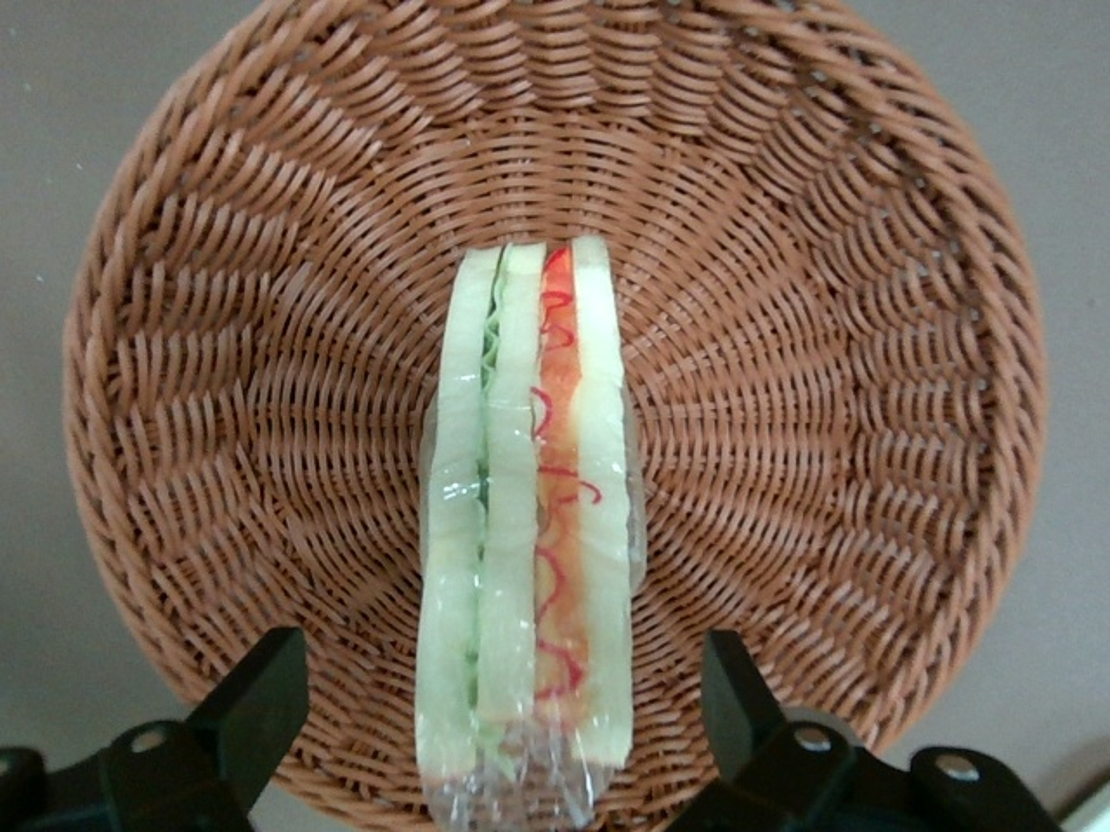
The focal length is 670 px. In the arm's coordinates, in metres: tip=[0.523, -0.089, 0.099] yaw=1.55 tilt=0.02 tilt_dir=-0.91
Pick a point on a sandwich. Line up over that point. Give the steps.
Sandwich: at (529, 538)
Going straight down, the gripper lands at: (509, 640)
Error right in the image ≈ 0.005 m
Error up in the image ≈ 0.027 m
Image right, in the arm's axes = (cos(yaw), sin(yaw)) = (cos(1.55), sin(1.55)) = (0.021, 1.000)
Image up, in the arm's axes = (-sin(yaw), cos(yaw)) = (-1.000, 0.021)
Move = error right × image right + error up × image up = 0.005 × (0.021, 1.000) + 0.027 × (-1.000, 0.021) = (-0.027, 0.006) m
Goal = tip + move = (0.523, -0.089) + (-0.027, 0.006) = (0.496, -0.083) m
Length of the move = √((-0.027)² + 0.006²) = 0.028 m
Already lined up (within 0.02 m)? 0.028 ≥ 0.02, so no
